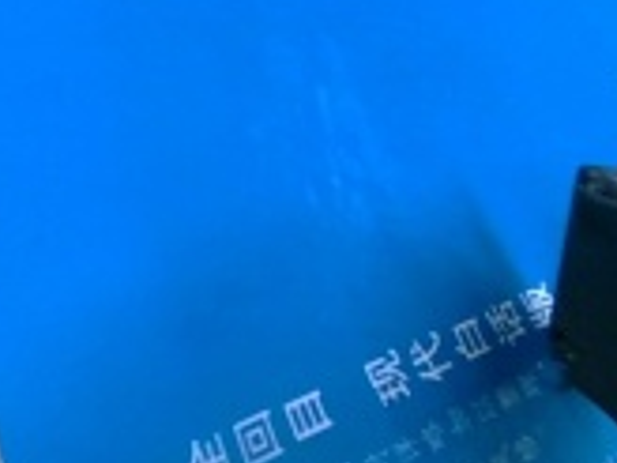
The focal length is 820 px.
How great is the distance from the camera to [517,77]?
0.393 ft

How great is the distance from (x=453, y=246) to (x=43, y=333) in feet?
0.166

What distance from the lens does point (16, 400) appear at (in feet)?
0.225

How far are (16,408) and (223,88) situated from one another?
0.042 meters

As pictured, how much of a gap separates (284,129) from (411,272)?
2.2 centimetres

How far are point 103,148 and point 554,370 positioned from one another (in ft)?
0.190

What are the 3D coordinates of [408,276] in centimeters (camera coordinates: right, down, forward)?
(1.0, 0.5, 9.7)

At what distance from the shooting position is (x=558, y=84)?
0.410ft

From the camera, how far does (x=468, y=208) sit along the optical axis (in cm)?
10.5

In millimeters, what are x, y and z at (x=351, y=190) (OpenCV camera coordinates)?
(4, -5, 96)

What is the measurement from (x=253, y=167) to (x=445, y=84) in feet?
0.110

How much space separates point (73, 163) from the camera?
0.078 metres

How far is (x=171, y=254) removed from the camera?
81 mm

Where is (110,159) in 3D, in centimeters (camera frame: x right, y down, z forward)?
(-2.0, -0.7, 8.1)

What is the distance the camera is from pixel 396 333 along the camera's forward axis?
9.3 cm

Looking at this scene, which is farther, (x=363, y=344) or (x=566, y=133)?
(x=566, y=133)

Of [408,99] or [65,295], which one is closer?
[65,295]

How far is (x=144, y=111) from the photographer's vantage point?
0.085m

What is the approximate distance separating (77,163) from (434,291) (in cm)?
4.3

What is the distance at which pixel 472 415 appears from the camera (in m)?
0.095
